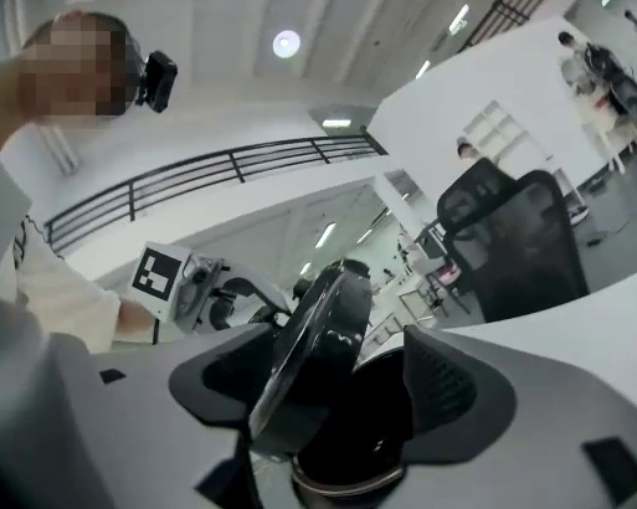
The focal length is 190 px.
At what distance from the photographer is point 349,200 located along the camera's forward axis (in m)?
4.50

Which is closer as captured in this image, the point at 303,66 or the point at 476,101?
the point at 476,101

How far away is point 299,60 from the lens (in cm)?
367.7

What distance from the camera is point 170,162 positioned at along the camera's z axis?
2686 millimetres

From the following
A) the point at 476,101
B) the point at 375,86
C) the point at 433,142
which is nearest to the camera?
the point at 476,101

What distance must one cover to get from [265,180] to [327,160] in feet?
4.82

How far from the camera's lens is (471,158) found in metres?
2.40

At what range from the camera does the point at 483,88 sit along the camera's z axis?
5.539 ft

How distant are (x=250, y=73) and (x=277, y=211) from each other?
4.32 meters

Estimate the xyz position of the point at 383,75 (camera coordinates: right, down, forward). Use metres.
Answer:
(2.080, -6.091, 4.510)

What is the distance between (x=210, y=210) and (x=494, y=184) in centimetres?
280.3

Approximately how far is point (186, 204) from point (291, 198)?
147.2 centimetres

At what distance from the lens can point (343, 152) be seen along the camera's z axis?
12.441 feet

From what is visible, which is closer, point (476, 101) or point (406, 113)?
point (476, 101)

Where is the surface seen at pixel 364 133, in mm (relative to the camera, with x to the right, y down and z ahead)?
(1184, -3224, 4305)

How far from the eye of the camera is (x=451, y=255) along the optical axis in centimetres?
72.7

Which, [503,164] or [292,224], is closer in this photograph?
[503,164]

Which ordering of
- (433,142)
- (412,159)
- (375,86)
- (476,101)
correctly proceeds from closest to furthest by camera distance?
(476,101)
(433,142)
(412,159)
(375,86)

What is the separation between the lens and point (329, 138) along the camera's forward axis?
378.9 cm

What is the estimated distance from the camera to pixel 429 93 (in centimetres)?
245.5

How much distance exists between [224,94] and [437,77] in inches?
185.29

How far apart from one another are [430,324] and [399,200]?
7.287 feet

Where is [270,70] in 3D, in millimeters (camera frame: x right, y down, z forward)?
(-1461, -4916, 3689)
